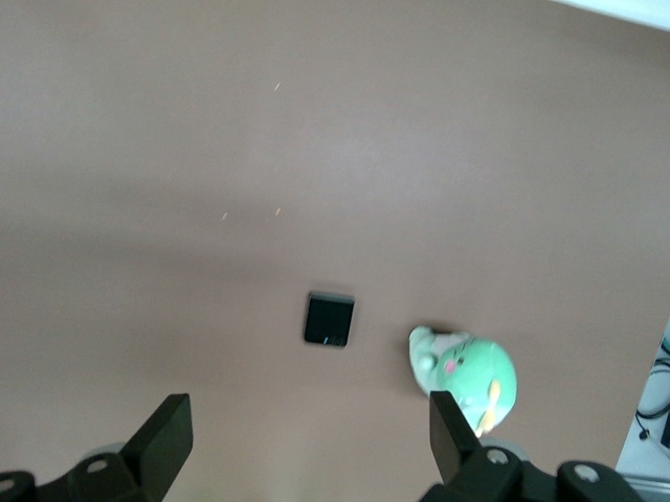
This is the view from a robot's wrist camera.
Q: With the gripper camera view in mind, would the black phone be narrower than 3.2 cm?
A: no
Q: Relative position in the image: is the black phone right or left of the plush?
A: left
